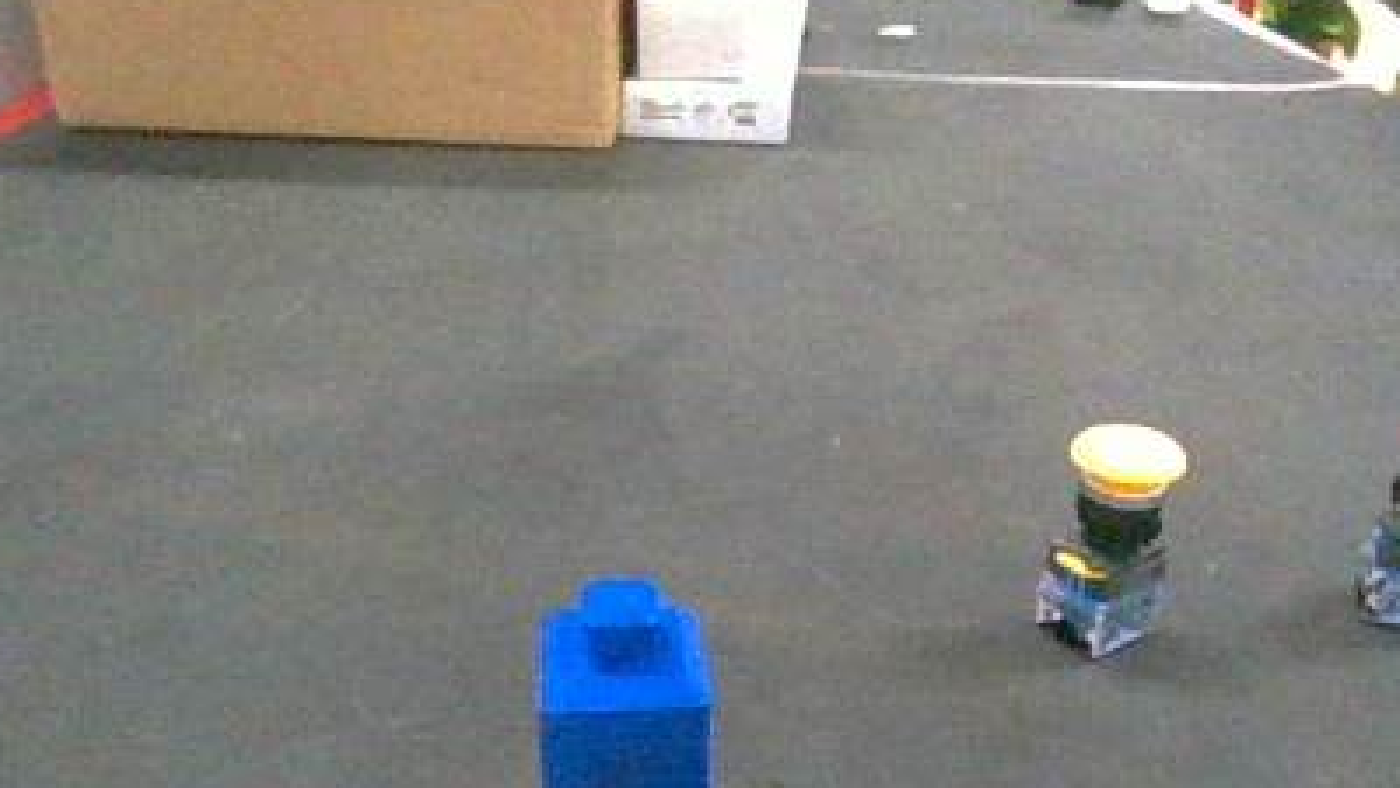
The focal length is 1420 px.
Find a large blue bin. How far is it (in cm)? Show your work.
Position in the image: (621, 656)
Edges: (540, 740), (708, 740)
Span in the image = 708 - 540 = 168 px
Physical span ~ 4.5 cm
Distance = focal length * physical span / span in the image = 1420 * 4.5 / 168 = 38.0 cm
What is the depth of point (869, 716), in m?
0.486
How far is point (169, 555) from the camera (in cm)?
57.5
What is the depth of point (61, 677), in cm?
49.8
